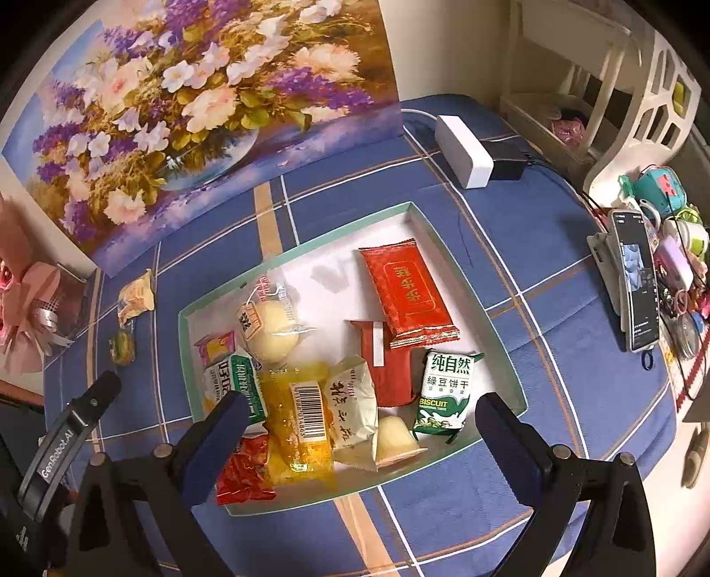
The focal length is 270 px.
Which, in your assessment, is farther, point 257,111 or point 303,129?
point 303,129

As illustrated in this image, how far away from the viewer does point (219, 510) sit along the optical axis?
213mm

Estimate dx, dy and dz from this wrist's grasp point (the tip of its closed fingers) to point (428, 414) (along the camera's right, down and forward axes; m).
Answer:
(0.053, 0.044, 0.069)

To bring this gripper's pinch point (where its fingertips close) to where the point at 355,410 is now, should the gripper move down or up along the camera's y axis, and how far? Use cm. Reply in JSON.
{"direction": "down", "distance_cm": 3.5}

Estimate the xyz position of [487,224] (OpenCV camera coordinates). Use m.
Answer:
(0.146, -0.099, 0.274)

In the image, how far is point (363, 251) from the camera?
0.27 meters

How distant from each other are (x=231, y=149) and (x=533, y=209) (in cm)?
39.9

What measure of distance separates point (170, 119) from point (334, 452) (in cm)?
42.2

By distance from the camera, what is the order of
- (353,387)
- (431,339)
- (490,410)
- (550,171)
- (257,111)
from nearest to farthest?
(490,410) → (353,387) → (431,339) → (257,111) → (550,171)

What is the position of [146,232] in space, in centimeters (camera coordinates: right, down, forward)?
(-35.1, -13.1, 33.3)

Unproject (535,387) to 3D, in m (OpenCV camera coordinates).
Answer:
(0.166, 0.072, 0.212)

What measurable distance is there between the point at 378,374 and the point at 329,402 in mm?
46

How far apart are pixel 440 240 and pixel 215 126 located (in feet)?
1.02

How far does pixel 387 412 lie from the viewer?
221 millimetres

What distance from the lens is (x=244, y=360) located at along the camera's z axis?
19.8 cm

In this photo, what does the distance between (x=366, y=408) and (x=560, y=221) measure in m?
0.32

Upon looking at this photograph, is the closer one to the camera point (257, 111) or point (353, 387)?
point (353, 387)

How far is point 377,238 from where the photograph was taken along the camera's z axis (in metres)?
0.28

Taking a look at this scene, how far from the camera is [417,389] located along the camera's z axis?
0.22 m

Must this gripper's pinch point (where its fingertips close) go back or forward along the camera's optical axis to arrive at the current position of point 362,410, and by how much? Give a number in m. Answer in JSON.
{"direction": "forward", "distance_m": 0.059}

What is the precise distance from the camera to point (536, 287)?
0.795ft

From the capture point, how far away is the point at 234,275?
30.4 cm

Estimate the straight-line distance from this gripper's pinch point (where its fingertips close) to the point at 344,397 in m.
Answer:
0.07

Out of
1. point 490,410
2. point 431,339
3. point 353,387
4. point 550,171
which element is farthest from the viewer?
point 550,171

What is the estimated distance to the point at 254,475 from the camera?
181 mm

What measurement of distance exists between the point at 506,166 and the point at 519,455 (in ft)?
1.09

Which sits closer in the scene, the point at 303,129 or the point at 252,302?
the point at 252,302
